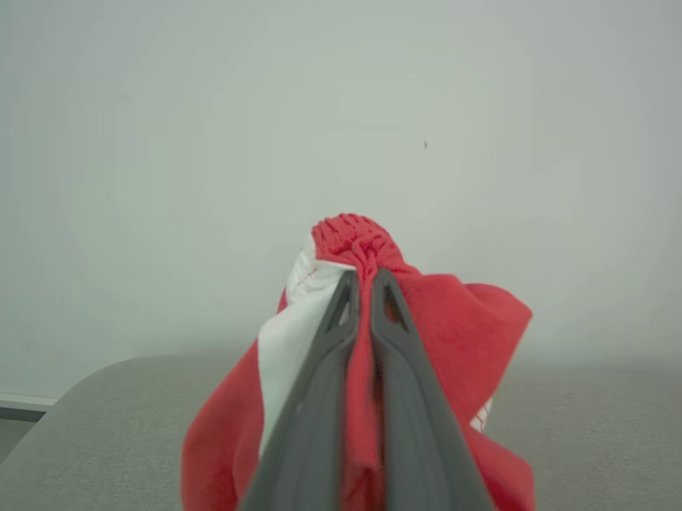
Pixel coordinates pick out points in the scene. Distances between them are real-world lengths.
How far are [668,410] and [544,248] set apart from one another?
0.783ft

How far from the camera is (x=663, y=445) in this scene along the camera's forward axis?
33.4cm

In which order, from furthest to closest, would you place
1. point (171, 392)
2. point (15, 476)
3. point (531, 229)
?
point (531, 229), point (171, 392), point (15, 476)

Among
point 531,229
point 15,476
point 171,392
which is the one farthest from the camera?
point 531,229

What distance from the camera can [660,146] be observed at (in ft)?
1.278

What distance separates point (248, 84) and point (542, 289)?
469mm

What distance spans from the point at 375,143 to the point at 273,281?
234 mm

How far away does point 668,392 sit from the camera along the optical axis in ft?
1.384

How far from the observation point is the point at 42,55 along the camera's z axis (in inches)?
15.02

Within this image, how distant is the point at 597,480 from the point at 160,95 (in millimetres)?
586

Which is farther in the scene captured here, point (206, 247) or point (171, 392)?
point (206, 247)

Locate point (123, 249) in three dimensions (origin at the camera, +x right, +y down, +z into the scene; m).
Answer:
(-0.297, -0.008, 0.490)

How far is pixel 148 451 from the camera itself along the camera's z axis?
0.285 meters

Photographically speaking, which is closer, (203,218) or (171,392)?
(171,392)

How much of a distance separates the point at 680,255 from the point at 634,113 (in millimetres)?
222

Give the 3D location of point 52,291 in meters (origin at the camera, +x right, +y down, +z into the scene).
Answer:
(-0.421, 0.052, 0.520)

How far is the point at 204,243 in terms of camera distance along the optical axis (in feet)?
1.575

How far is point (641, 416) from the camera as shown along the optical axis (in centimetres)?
37.1

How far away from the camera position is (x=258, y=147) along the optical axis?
1.390 ft

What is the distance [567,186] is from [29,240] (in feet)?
2.363

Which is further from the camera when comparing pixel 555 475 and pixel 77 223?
pixel 77 223

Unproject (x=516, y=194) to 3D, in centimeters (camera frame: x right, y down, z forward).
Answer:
(22.1, -7.8, 42.7)

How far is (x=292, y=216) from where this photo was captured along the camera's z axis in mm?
458
